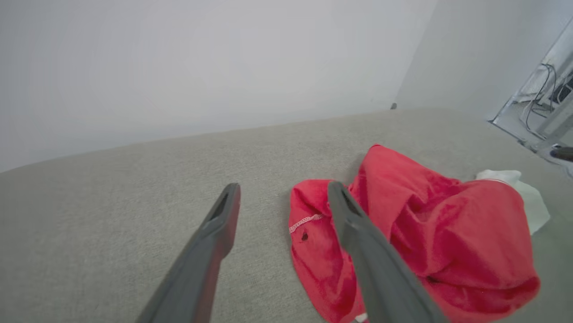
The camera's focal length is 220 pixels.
Input: Of the two, the point at x=288, y=181 and the garment near x=447, y=224, which is closest to the camera?
Output: garment near x=447, y=224
Input: Tell me how far into the scene the point at x=301, y=289 sits, measured from the camera. Use centimeters. Digits only.
Output: 20.8
Input: How far off is the point at x=215, y=107 from whoever took this picture, in centimeters? Digits only.
Output: 51.5
Input: What's the camera's distance to the point at x=378, y=159, in centimeters? Digits only.
Output: 29.7
Input: Find the real distance, not the image one, between the garment near x=447, y=224 and the point at x=288, y=181. Use centimeters. Digits only.
Output: 18.5
